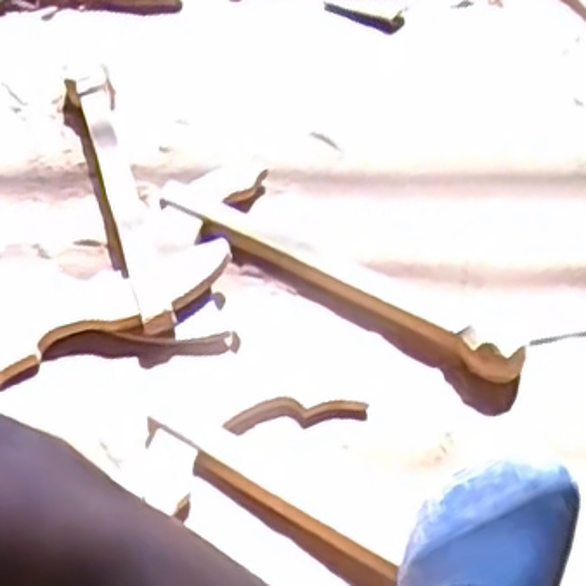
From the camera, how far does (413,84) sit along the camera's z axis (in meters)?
1.117

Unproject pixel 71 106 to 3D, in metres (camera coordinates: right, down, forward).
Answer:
(-0.234, -0.196, 1.053)

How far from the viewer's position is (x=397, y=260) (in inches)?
37.57

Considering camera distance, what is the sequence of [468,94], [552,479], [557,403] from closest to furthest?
[552,479], [557,403], [468,94]

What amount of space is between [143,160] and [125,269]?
185 millimetres

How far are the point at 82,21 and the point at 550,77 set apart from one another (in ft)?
1.715

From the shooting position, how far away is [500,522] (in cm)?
67.4

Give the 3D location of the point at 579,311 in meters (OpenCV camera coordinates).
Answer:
(0.264, 0.018, 0.921)

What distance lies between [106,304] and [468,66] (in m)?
0.510

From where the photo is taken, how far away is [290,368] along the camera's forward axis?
85.5cm

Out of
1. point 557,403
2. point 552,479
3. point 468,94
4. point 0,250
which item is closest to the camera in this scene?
point 552,479

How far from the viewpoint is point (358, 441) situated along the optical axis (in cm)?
82.2

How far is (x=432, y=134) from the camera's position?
1.077 metres

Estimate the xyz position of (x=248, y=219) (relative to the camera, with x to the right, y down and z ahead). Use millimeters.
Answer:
(-43, -71, 965)

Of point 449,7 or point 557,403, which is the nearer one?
point 557,403

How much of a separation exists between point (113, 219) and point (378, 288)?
0.255 m

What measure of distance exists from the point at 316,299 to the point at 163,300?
14.1cm

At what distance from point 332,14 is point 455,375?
0.509m

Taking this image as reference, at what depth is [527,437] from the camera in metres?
0.840

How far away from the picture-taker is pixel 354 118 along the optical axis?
1082mm

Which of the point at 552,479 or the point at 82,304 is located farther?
the point at 82,304

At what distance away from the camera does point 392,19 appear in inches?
46.50
